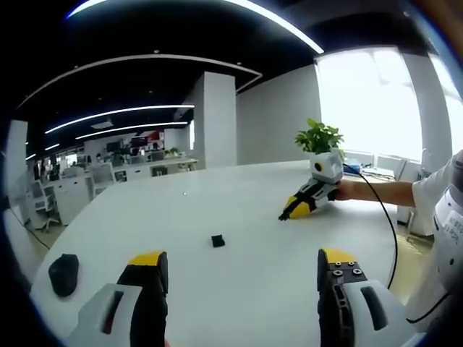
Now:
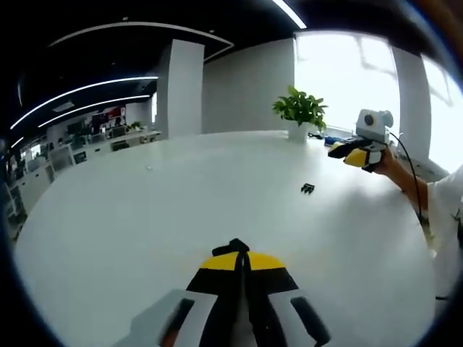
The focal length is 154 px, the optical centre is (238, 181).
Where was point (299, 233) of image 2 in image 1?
[267, 239]
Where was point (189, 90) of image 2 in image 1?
[224, 120]
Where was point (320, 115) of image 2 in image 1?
[337, 144]
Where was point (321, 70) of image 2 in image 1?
[343, 94]
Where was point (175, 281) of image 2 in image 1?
[190, 251]
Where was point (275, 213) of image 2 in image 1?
[258, 227]
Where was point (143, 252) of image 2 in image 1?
[177, 239]
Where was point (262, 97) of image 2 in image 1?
[293, 126]
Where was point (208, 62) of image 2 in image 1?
[240, 93]
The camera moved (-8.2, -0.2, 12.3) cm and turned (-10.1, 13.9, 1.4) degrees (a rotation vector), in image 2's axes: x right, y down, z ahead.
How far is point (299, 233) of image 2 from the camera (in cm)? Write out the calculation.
Match in image 1: (267, 239)
Lens distortion: too large to triangulate
Depth ≈ 15.8 cm
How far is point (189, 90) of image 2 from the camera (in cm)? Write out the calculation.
Match in image 1: (224, 120)
Lens distortion: too large to triangulate
Depth ≈ 241.8 cm
